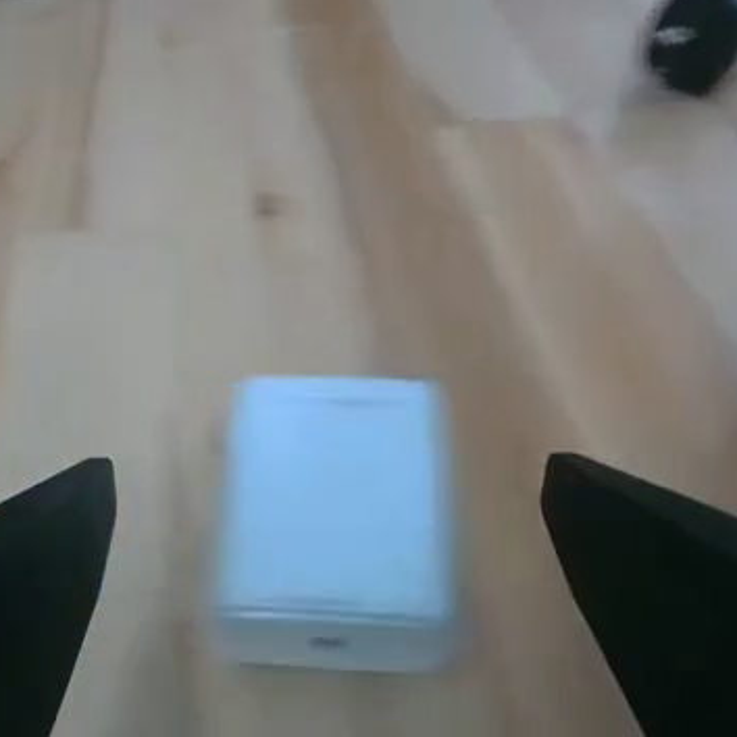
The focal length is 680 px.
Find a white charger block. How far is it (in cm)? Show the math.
Pixel: (336, 531)
Opposite edges: (332, 667), (341, 380)
Apparent span = √((341 − 332)² + (667 − 380)²) = 287 px
Real span ≈ 4.8 cm
Distance from the camera = focal length × real span / apparent span = 680 × 4.8 / 287 = 11.4 cm
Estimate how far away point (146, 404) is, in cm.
15.5
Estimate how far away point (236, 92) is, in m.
0.24
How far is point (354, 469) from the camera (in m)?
0.11
